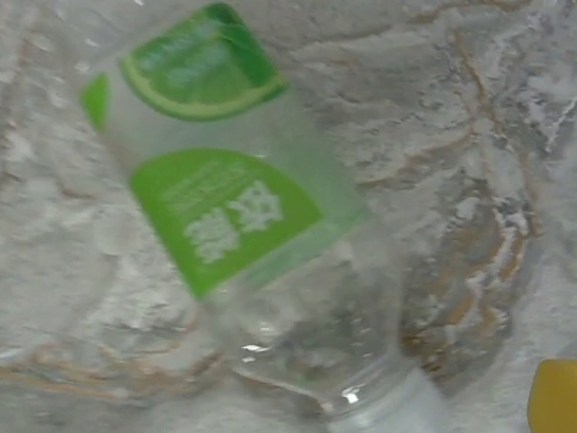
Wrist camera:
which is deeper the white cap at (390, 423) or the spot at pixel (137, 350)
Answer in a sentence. Seen from the camera, of the white cap at (390, 423) and the spot at pixel (137, 350) the further one is the spot at pixel (137, 350).
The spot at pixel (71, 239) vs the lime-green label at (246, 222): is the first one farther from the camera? Yes
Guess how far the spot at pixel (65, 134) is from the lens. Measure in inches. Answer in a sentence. The camera is separated from the spot at pixel (65, 134) by 8.5 in.
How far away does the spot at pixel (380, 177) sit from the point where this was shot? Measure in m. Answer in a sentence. In this image, the depth of the spot at pixel (380, 177) is roughly 0.205 m.
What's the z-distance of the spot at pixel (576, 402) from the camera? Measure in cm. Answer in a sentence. The spot at pixel (576, 402) sits 8.6 cm from the camera.
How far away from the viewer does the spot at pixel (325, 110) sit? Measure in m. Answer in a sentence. Relative to the camera, the spot at pixel (325, 110) sits at a depth of 0.210 m.
